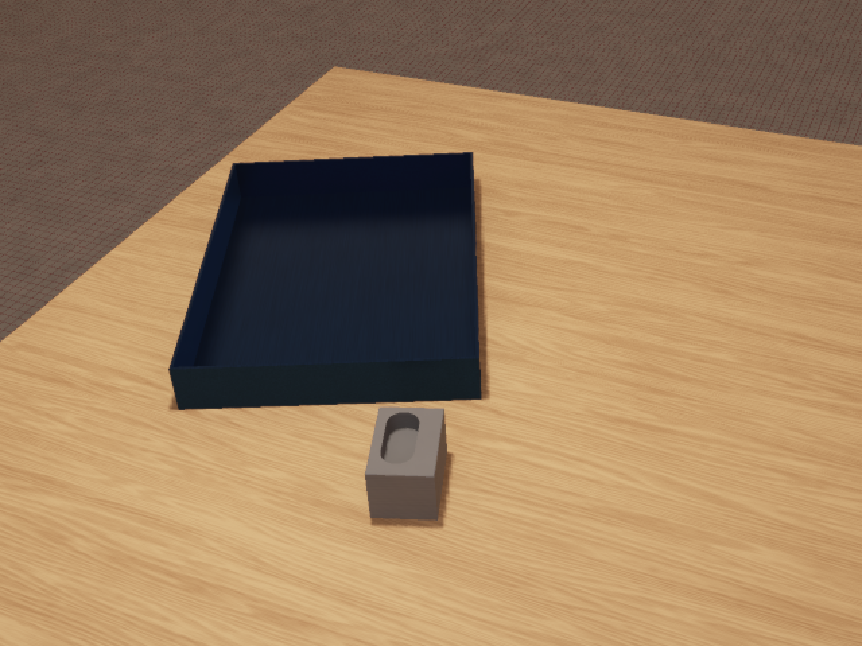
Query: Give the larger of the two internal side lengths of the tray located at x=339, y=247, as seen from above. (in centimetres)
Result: 31.9
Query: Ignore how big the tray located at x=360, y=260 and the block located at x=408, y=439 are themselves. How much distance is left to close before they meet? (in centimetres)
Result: 5.3
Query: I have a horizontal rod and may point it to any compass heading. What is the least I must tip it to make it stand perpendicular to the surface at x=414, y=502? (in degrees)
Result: 0
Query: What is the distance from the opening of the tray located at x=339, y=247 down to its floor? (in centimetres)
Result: 3.8
